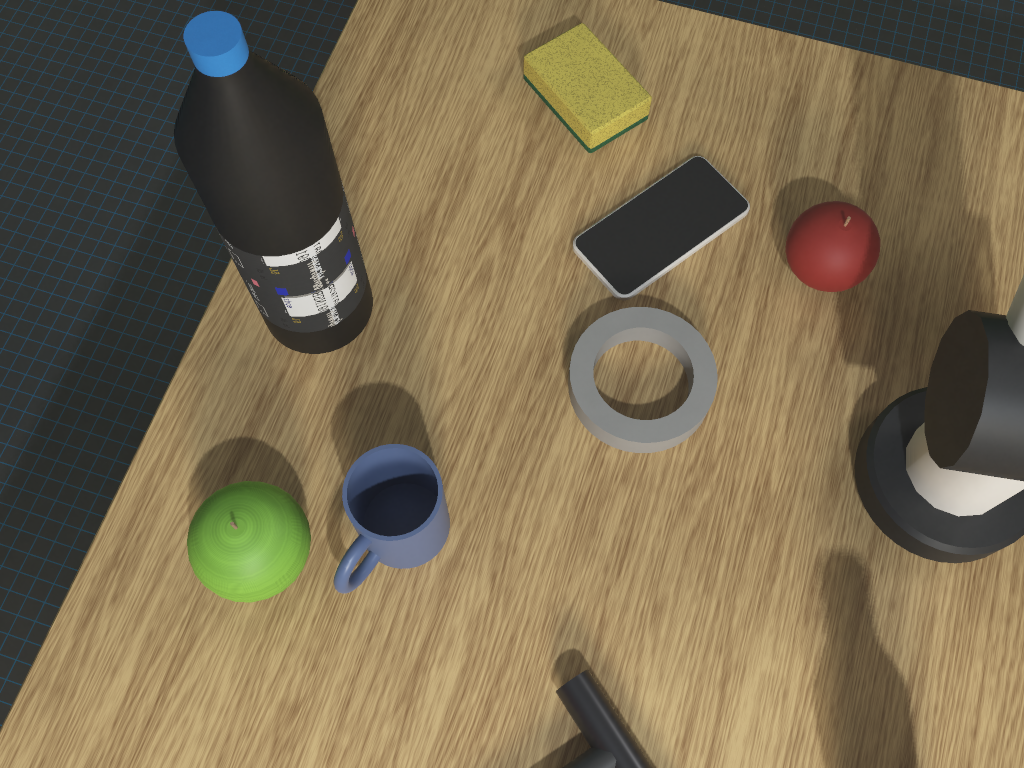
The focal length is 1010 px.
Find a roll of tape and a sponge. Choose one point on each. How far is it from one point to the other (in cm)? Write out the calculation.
Roll of tape: pixel (662, 335), depth ≈ 78.3 cm
Sponge: pixel (586, 87), depth ≈ 85.8 cm
Gap in the image plane ≈ 22.0 cm
Depth gap = 85.8 − 78.3 = 7.5 cm
Straight-line distance = √(gap in the image plane² + depth gap²) = √(22.0² + 7.5²) = 23.2 cm
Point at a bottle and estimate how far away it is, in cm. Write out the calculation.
Location: (272, 188)
Opposite edges: (208, 212), (332, 150)
Size in the image = √((332 − 208)² + (212 − 150)²) = 139 px
True size ≈ 8.5 cm
Depth = focal length × true size / size in the image = 1010 × 8.5 / 139 = 61.8 cm
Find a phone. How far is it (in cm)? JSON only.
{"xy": [660, 227], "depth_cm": 83.1}
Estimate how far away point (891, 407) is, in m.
0.744
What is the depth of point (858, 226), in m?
0.767
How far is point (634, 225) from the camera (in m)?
0.832
